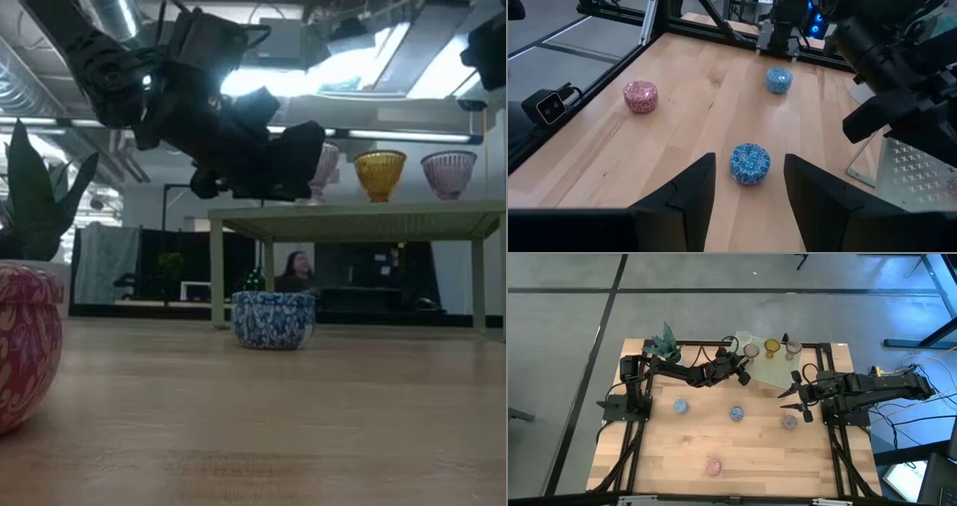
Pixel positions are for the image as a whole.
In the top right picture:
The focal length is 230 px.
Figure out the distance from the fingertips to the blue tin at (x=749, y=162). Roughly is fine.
0.24 metres.
